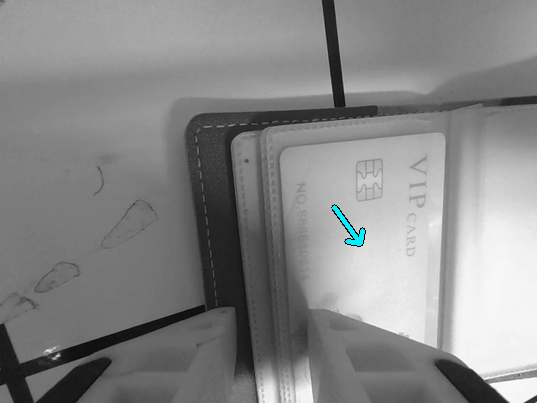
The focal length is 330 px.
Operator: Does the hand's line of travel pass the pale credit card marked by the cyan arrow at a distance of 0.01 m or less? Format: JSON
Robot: {"result": false}
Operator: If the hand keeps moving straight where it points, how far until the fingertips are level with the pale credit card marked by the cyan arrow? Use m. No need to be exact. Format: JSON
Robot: {"result_m": 0.01}
